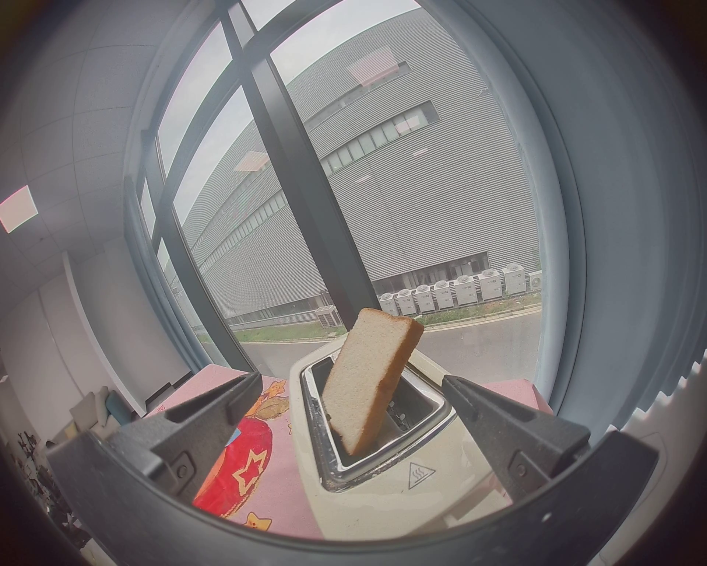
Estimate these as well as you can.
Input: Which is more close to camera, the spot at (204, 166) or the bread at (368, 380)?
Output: The bread at (368, 380) sits closer.
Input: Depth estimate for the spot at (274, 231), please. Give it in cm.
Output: Depth: 79 cm.
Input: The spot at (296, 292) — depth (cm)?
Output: Roughly 90 cm.
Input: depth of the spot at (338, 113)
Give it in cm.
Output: I'd say 47 cm.
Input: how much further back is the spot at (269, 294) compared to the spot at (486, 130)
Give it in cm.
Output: Just about 63 cm.
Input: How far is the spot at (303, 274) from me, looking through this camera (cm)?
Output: 83 cm from the camera.
